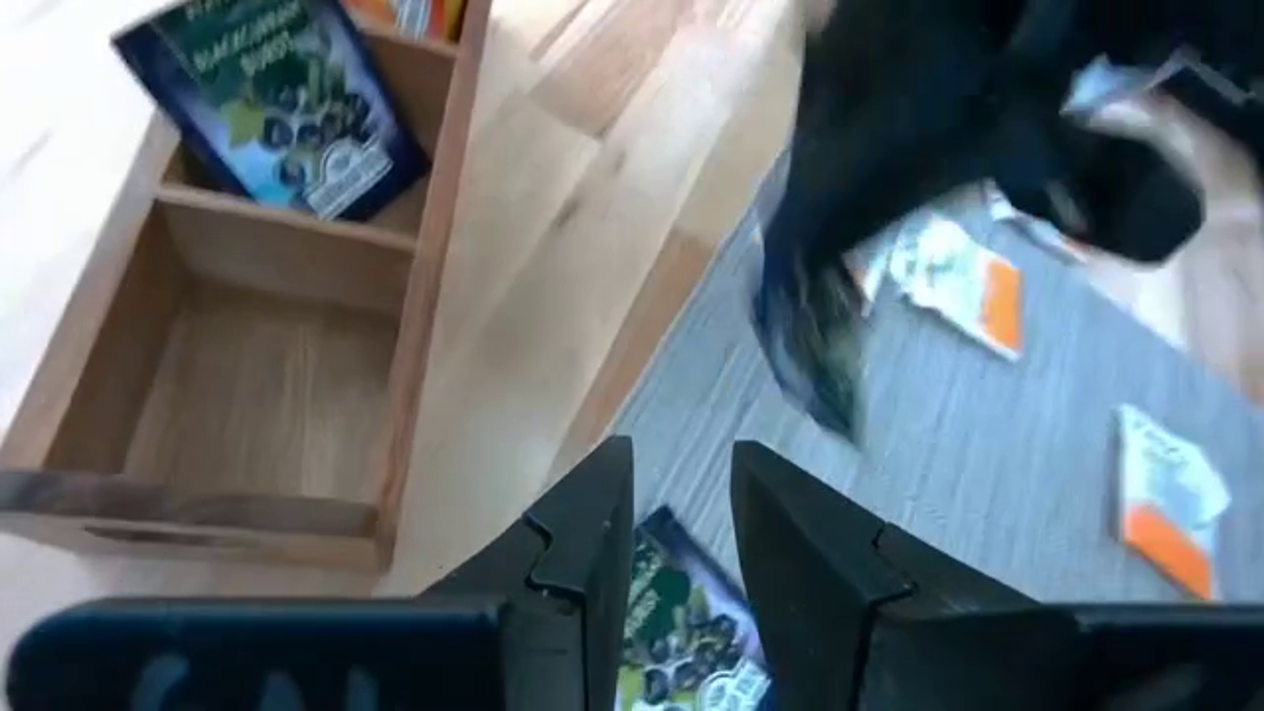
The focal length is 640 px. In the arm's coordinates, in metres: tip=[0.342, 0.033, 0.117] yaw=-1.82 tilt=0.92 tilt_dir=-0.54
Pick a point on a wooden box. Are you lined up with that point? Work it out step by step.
Wooden box: at (208, 443)
Going straight down, the gripper lands at: (543, 588)
Error right in the picture ~ -0.102 m
Error up in the picture ~ 0.032 m
Picture right, in the arm's axes = (cos(yaw), sin(yaw)) = (cos(-1.82), sin(-1.82)) = (-0.247, -0.969)
Picture up, in the arm's axes = (-sin(yaw), cos(yaw)) = (0.969, -0.247)
Move = error right * picture right + error up * picture up = -0.102 * (-0.247, -0.969) + 0.032 * (0.969, -0.247) = (0.056, 0.091) m
Target = tip + move = (0.342, 0.033) + (0.056, 0.091) = (0.398, 0.124) m
Length of the move = sqrt(0.056**2 + 0.091**2) = 0.107 m
Lined up (within 0.02 m)? 0.107 >= 0.02, so no
